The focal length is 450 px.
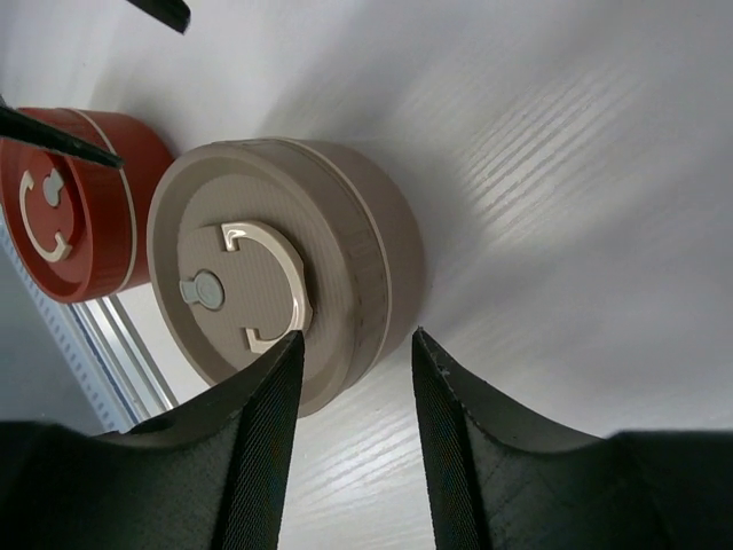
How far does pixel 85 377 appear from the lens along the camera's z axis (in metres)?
0.432

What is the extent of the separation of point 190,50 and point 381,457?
0.826 ft

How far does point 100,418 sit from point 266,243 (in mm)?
383

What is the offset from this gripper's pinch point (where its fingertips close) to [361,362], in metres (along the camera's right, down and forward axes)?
(0.002, 0.011, 0.020)

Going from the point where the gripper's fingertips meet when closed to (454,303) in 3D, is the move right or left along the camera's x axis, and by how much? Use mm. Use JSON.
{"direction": "right", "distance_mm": 43}

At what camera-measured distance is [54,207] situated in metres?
0.255

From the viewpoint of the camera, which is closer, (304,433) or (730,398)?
(730,398)

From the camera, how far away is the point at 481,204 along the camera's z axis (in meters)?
0.182

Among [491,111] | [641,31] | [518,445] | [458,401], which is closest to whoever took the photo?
[518,445]

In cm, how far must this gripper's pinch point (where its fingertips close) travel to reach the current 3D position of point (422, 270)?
6.2

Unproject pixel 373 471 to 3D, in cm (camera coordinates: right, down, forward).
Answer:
(0.4, 10.9, 25.4)

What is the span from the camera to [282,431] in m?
0.108

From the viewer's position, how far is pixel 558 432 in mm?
72

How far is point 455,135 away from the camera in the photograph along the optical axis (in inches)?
7.11

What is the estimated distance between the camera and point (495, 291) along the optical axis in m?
0.188

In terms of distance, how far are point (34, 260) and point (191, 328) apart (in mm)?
163

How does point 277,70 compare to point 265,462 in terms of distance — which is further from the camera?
point 277,70

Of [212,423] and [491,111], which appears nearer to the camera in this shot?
[212,423]

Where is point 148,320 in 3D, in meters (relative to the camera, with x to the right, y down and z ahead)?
(-0.170, 0.032, 0.348)

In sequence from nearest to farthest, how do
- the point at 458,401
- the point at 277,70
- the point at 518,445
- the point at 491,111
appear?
the point at 518,445, the point at 458,401, the point at 491,111, the point at 277,70

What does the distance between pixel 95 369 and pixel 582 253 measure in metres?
0.427

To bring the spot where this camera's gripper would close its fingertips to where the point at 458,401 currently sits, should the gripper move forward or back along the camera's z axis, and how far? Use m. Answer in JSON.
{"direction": "back", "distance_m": 0.061}

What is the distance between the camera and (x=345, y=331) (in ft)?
0.515

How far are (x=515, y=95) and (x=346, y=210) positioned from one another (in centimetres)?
7.6

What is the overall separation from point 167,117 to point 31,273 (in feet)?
0.450

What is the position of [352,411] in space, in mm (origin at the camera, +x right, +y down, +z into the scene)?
(-8, 74, 251)

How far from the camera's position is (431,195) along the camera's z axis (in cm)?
19.3
